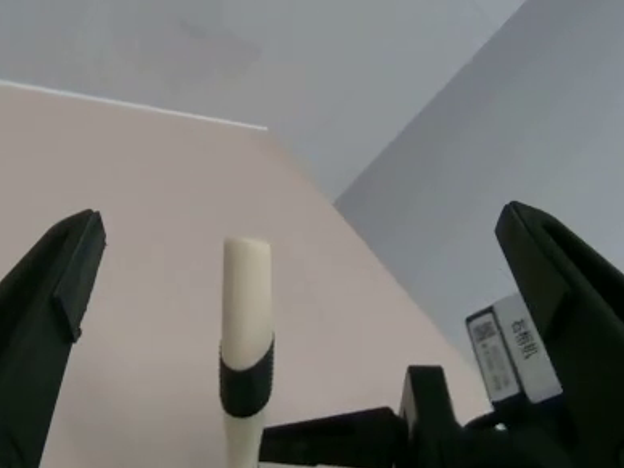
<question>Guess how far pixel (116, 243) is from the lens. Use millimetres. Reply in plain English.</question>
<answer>Somewhere near 484mm.</answer>
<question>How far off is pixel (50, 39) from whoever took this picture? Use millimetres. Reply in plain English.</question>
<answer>Around 556mm.</answer>
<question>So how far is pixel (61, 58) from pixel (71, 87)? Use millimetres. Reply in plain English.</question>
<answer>roughly 41mm</answer>
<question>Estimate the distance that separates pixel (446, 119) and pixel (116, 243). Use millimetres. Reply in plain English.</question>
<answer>It's about 813mm.</answer>
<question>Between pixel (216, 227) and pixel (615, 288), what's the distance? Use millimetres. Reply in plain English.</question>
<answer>My estimate is 560mm.</answer>
